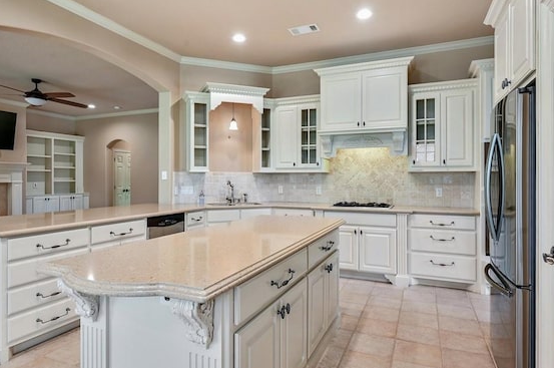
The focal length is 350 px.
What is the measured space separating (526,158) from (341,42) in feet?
9.98

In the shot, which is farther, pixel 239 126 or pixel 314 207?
pixel 239 126

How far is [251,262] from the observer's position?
54.5 inches

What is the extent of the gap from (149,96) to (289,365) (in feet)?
21.2

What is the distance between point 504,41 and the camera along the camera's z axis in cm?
233

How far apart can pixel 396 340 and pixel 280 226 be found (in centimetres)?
131

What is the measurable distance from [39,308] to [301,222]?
2016 mm

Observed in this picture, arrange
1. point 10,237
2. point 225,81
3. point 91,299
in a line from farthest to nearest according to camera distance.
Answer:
point 225,81, point 10,237, point 91,299

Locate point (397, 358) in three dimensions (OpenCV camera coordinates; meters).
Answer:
(0.83, 1.21, 2.40)

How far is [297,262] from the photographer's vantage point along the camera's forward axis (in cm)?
187

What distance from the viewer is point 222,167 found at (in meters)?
5.11

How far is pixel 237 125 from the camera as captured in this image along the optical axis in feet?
17.2

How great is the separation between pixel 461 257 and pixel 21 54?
605 cm

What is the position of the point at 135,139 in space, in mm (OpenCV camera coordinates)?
(-3451, -1070, 8464)

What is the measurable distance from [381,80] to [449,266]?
7.48ft

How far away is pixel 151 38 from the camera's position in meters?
4.21

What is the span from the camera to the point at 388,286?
4.04 meters

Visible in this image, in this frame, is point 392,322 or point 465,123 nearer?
point 392,322

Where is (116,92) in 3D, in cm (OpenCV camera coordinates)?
(-308, -174, 667)

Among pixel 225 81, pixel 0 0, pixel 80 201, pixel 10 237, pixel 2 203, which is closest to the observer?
pixel 10 237

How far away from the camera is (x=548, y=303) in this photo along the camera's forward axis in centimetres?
164

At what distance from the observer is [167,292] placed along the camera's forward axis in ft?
3.61
